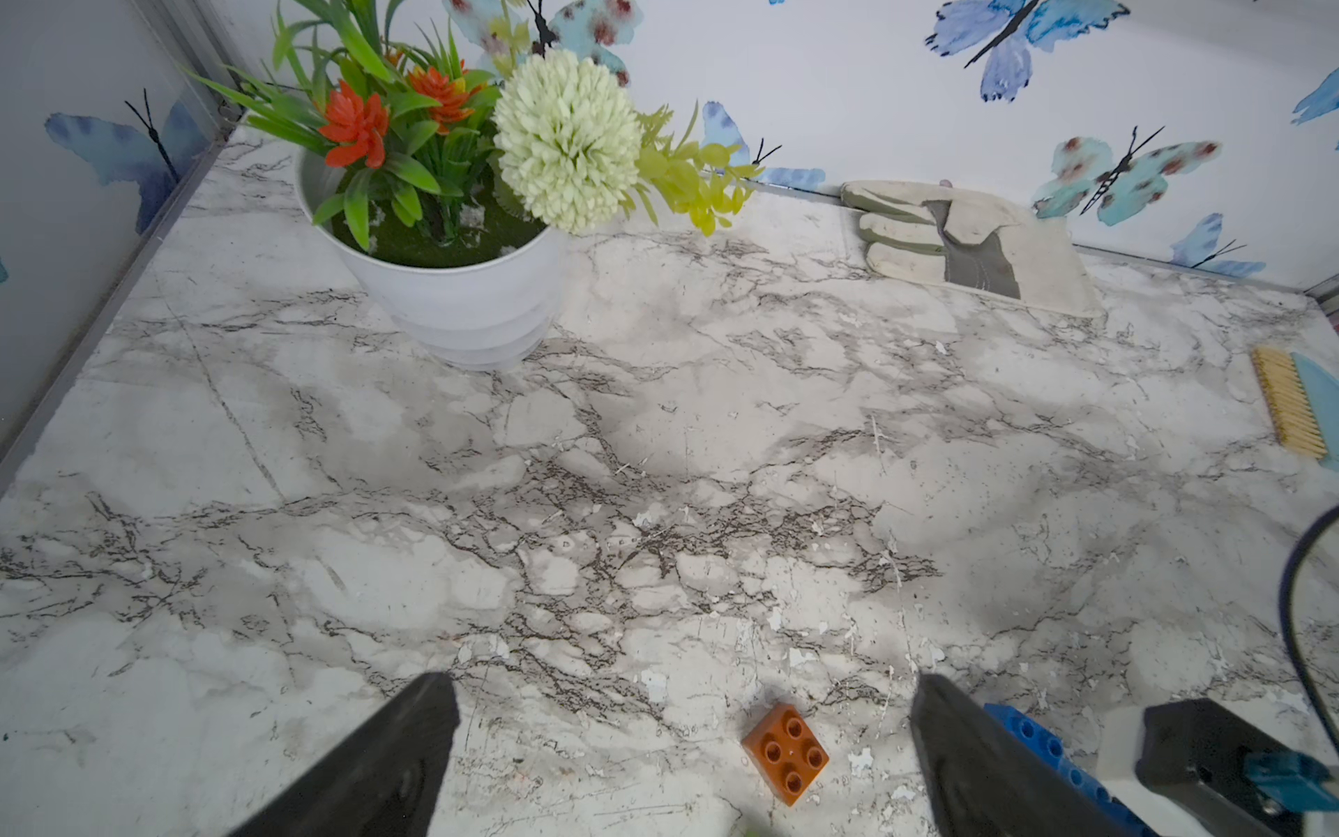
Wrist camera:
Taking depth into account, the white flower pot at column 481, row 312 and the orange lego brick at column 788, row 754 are two hundred sixty-nine millimetres apart.
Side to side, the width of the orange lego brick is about thirty-three millimetres.
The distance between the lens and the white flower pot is two hundred forty-six millimetres.
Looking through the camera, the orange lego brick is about two hundred forty-four millimetres away.
